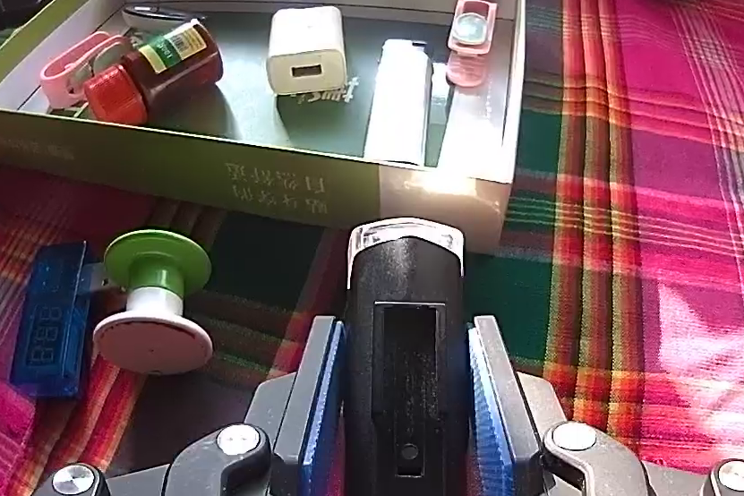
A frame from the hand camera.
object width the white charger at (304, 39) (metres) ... 0.032
